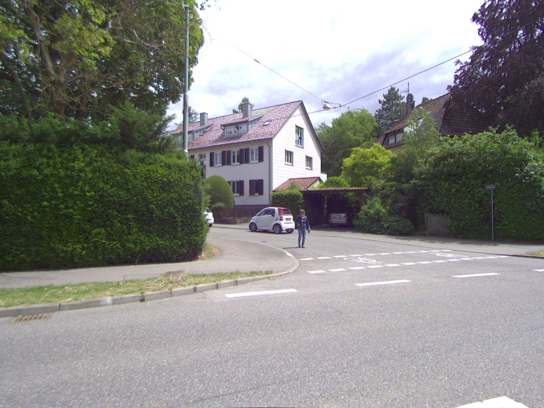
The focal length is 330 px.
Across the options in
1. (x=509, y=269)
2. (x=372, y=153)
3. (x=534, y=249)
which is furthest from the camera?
(x=372, y=153)

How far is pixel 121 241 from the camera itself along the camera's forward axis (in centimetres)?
940

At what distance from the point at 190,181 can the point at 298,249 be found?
5.05 meters

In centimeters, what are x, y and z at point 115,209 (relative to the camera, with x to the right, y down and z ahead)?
(-441, 14, 936)

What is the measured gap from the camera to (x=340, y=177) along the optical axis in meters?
28.9

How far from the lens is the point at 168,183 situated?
9.95 meters

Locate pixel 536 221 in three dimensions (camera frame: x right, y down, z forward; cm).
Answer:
(1310, 82, 1672)

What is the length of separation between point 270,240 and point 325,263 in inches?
225

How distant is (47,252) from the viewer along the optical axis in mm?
8655

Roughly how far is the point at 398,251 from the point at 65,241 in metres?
11.1

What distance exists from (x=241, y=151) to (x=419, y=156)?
1572cm

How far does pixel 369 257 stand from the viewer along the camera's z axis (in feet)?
36.6

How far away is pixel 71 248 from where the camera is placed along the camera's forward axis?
8.82 meters

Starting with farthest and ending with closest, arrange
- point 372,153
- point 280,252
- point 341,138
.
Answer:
point 341,138 → point 372,153 → point 280,252

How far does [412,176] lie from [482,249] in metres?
7.21

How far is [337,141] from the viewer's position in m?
57.9

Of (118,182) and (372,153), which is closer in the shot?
(118,182)

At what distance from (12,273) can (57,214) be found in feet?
5.48

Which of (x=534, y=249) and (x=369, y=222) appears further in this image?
(x=369, y=222)

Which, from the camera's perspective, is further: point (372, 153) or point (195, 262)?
point (372, 153)

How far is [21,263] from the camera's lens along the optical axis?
27.9ft

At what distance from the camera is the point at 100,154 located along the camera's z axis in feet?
31.2

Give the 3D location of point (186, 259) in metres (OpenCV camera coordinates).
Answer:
(-2.60, 1.62, 10.11)
